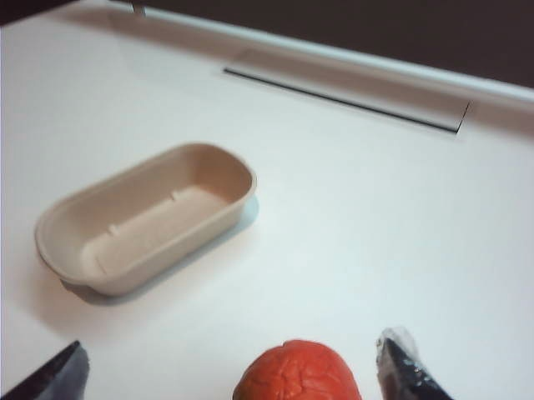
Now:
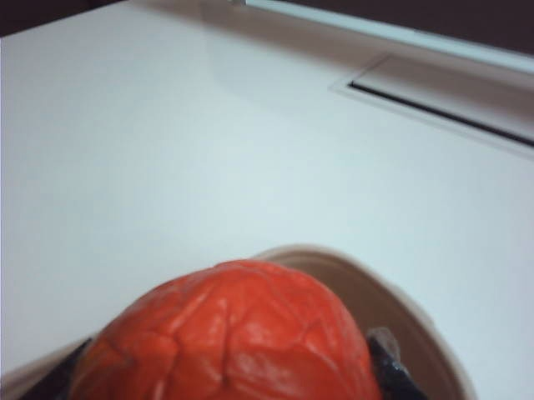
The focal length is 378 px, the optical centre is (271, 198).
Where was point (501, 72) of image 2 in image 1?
[317, 57]
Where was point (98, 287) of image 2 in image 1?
[83, 187]
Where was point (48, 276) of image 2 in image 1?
[50, 187]
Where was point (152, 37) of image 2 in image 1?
[74, 45]
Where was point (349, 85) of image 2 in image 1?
[223, 70]
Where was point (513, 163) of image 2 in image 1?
[311, 107]
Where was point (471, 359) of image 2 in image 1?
[274, 187]
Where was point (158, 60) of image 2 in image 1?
[84, 61]
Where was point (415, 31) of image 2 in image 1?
[265, 32]
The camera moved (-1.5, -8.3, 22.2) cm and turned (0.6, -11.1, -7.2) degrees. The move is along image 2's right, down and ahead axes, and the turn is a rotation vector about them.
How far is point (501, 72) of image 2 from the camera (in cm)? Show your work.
Same point in image 1: (317, 57)
Lens distortion: small
With the camera's turn undone = (317, 57) rotated by (-0.6, 11.1, 7.2) degrees = (412, 67)
Disparity in x = 412 - 501 = -89 px
Pixels from centre = 412 - 271 = 141 px
Depth = (focal length * move right - pixels from centre * move ahead) / disparity = (378 * (-1.5) - 141 * 22.2) / (-89) = (-567 - 3130.2) / (-89) = -3697.2 / (-89) = 41.5 cm
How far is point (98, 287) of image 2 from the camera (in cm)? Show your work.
Same point in image 1: (83, 187)
Lens distortion: small
With the camera's turn undone = (83, 187) rotated by (-0.6, 11.1, 7.2) degrees = (170, 174)
Disparity in y = 174 - 287 = -113 px
Pixels from centre = 174 - 198 = -24 px
Depth = (focal length * move down - pixels from centre * move ahead) / disparity = (378 * (-8.3) - (-24) * 22.2) / (-113) = (-3137.4 - (-532.8)) / (-113) = -2604.6 / (-113) = 23.0 cm
